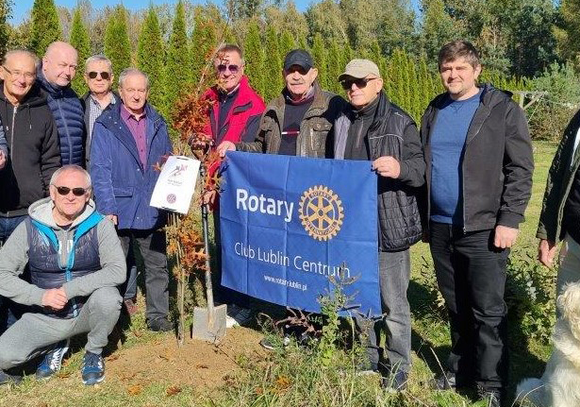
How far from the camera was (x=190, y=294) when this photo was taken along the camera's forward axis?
637cm

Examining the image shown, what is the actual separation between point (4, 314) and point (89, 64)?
2.56 m

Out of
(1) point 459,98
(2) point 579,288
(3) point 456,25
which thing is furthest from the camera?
(3) point 456,25

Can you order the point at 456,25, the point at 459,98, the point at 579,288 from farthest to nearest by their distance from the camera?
the point at 456,25 > the point at 459,98 > the point at 579,288

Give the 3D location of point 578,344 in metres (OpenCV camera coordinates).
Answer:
(1.57, 0.76, 3.20)

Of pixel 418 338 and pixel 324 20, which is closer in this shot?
pixel 418 338

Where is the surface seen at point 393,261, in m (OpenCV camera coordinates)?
(0.73, 0.40, 4.09)

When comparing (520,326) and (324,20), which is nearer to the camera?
(520,326)

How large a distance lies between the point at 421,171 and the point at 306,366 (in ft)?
4.85

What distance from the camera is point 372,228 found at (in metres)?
4.00

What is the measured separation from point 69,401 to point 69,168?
165cm

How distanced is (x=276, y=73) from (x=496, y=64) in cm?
2641

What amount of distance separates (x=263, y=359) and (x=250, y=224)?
1076 millimetres

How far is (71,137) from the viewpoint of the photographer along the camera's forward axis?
512 centimetres

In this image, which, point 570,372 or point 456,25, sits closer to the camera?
point 570,372

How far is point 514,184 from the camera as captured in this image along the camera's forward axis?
370 cm

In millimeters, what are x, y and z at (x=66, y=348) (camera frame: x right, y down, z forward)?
(-1803, 1168, 4754)

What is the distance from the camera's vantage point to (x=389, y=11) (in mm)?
53881

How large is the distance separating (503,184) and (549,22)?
47.8m

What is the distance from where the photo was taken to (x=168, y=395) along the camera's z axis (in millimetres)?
4196

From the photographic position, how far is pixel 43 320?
4.48 m

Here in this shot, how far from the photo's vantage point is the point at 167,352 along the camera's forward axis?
15.8 feet

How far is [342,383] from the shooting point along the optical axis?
3342mm
